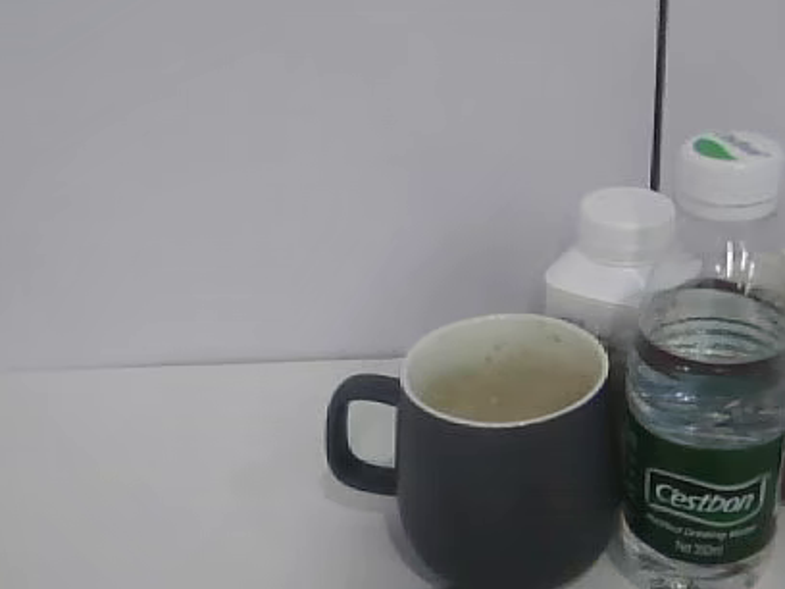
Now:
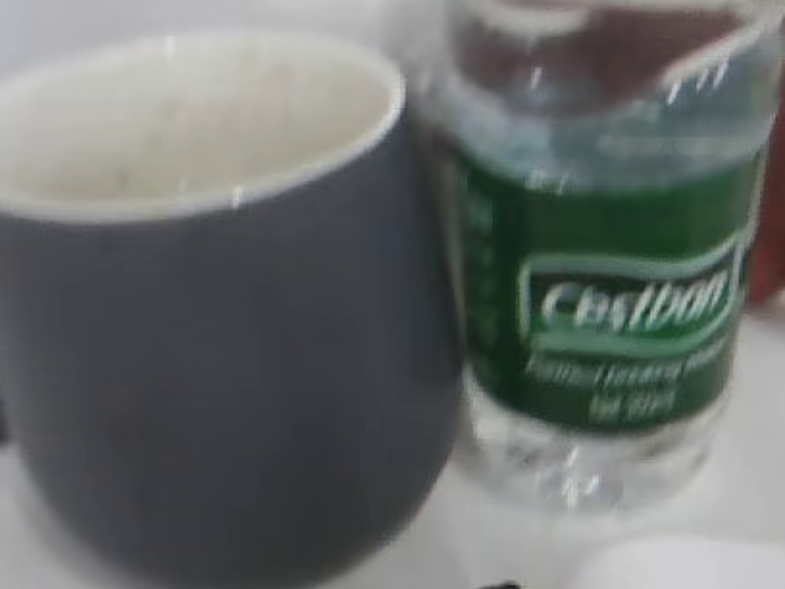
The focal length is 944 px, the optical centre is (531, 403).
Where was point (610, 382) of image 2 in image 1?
[686, 534]
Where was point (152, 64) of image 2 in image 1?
[496, 324]
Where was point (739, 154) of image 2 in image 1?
[762, 440]
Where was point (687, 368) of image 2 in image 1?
[730, 536]
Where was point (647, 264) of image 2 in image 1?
[707, 483]
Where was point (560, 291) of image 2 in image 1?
[663, 486]
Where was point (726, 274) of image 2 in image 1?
[753, 494]
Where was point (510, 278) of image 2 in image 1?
[641, 473]
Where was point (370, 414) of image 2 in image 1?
[561, 525]
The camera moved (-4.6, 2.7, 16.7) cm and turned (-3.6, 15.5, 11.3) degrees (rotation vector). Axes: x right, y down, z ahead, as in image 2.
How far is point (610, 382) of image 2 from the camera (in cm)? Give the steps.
Same point in image 1: (686, 534)
Lens distortion: small
Corrected for the turn = (686, 534) rotated by (3.6, -15.5, -11.3) degrees = (447, 466)
Parallax in x = 447 - 610 = -163 px
Pixels from centre = 447 - 531 = -84 px
Depth = (focal length × move right - pixels from centre × move ahead) / parallax = (944 × (-4.6) - (-84) × 16.7) / (-163) = (-4342.4 - (-1402.8)) / (-163) = -2939.6 / (-163) = 18.0 cm
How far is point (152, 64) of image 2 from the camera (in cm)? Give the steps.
Same point in image 1: (496, 324)
Lens distortion: small
Corrected for the turn = (496, 324) rotated by (3.6, -15.5, -11.3) degrees = (209, 293)
Parallax in y = 293 - 64 = 229 px
Pixels from centre = 293 - 403 = -110 px
Depth = (focal length × move down - pixels from centre × move ahead) / parallax = (944 × 2.7 - (-110) × 16.7) / 229 = (2548.8 - (-1837)) / 229 = 4385.8 / 229 = 19.2 cm
